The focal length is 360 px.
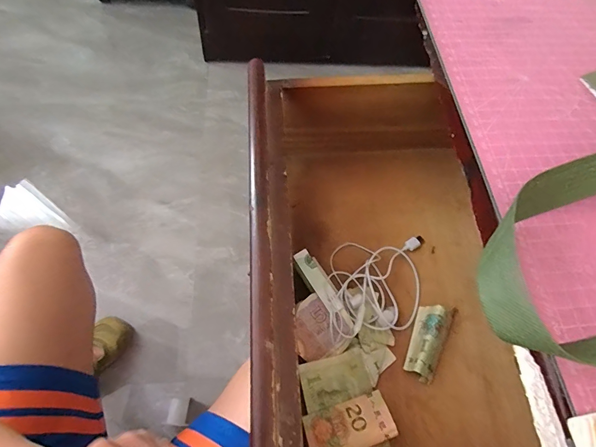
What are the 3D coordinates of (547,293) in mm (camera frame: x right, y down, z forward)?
(139, 39, 209)

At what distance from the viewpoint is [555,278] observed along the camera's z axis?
0.213 meters

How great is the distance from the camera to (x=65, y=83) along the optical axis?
3.730 ft

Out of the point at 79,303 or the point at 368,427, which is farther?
the point at 79,303

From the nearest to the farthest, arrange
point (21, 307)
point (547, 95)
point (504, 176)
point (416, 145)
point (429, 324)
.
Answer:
point (504, 176) → point (547, 95) → point (429, 324) → point (416, 145) → point (21, 307)

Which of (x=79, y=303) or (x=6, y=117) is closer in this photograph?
(x=79, y=303)

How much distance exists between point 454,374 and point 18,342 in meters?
0.561

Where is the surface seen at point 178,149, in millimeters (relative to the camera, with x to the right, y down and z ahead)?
(-364, -224, 1093)

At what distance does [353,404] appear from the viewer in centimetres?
30.8

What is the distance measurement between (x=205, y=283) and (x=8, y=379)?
1.704 feet

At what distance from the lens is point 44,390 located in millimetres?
435

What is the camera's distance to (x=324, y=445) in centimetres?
28.9

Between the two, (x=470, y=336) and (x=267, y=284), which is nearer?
(x=267, y=284)

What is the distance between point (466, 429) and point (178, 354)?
2.333 ft

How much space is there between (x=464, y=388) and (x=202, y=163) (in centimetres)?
91.9

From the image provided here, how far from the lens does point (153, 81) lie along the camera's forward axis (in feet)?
3.866

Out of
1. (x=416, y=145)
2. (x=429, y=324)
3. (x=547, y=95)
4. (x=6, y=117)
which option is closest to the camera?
(x=547, y=95)

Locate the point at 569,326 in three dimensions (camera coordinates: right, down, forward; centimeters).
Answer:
(14.7, 5.6, 20.2)

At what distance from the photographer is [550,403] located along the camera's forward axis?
0.649 ft

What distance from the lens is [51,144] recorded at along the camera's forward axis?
1038mm

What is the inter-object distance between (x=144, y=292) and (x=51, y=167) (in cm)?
47.7

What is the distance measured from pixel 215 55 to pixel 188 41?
0.391 feet

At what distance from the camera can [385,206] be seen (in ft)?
1.349
